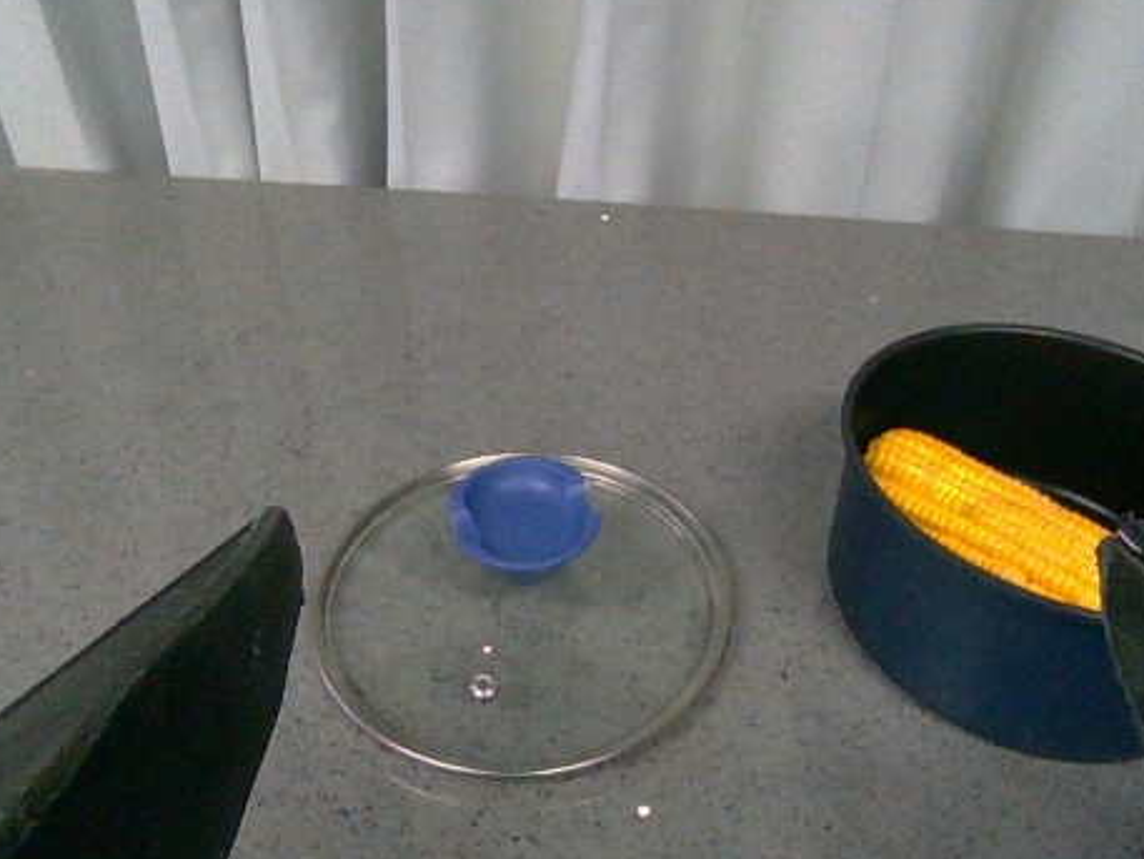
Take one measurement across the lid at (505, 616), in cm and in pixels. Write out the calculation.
Real size ≈ 16.5 cm
Edge pixels: (319, 616), (729, 616)
Size in pixels = 729 − 319 = 410 px
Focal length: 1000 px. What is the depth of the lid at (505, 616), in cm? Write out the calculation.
Depth = focal length × real size ÷ size in pixels = 1000 × 16.5 ÷ 410 = 40.2 cm
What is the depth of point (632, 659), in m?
0.387
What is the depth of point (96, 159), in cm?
75.8
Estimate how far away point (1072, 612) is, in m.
0.304
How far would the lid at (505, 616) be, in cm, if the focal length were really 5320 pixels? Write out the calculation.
Depth = focal length × real size ÷ size in pixels = 5320 × 16.5 ÷ 410 = 214.1 cm
